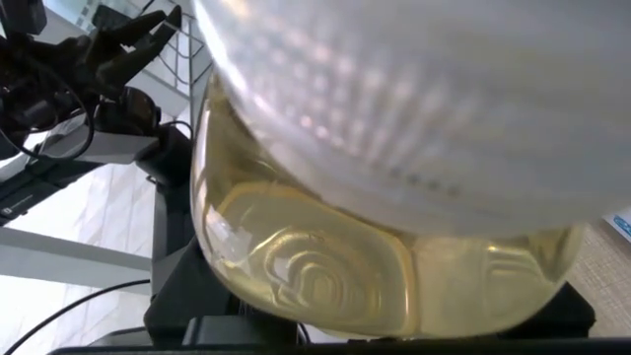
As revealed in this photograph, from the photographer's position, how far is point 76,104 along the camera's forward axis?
1.473 ft

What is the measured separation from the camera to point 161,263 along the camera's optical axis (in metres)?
0.515

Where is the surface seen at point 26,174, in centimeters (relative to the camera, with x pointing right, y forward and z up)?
(-43.9, 48.6, 0.3)

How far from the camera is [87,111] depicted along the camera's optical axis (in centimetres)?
45.3

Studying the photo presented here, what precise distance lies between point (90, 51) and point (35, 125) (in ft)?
0.469

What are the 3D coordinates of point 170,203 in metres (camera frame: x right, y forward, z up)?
(-0.270, 0.600, -0.052)

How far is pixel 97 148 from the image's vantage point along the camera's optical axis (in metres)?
0.475

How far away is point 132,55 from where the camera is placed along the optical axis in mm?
428

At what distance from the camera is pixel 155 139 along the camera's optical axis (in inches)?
21.94

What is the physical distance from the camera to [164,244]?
54.1 cm

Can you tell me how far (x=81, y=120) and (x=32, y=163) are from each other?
116mm

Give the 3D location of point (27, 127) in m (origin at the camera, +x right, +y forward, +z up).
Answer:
(-0.406, 0.451, 0.068)

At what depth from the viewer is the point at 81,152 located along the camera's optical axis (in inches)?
18.20

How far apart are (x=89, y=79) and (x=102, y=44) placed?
2.07 inches

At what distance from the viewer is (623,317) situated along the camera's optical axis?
0.227 meters
